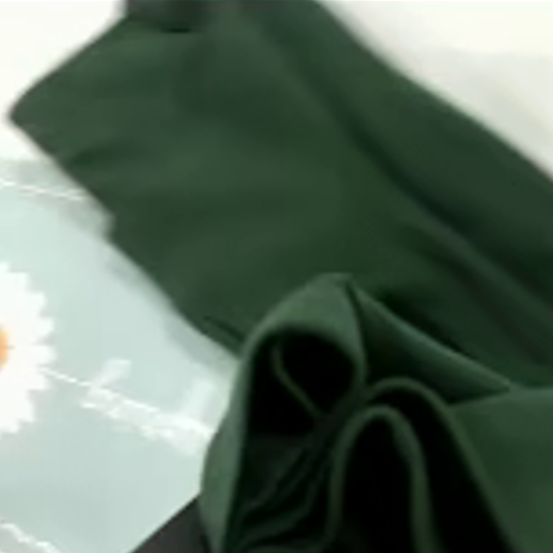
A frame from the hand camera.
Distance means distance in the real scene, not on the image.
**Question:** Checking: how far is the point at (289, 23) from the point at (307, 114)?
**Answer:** 5.0 cm

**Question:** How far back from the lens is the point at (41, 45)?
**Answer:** 55.8 cm

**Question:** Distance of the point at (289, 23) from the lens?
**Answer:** 45.2 cm

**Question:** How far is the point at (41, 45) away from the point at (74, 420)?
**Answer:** 24.9 cm

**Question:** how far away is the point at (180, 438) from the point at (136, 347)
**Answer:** 6.3 cm

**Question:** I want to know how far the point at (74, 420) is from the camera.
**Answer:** 52.7 cm

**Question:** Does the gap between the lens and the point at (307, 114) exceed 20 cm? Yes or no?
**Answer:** yes

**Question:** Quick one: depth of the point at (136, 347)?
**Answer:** 50.2 cm

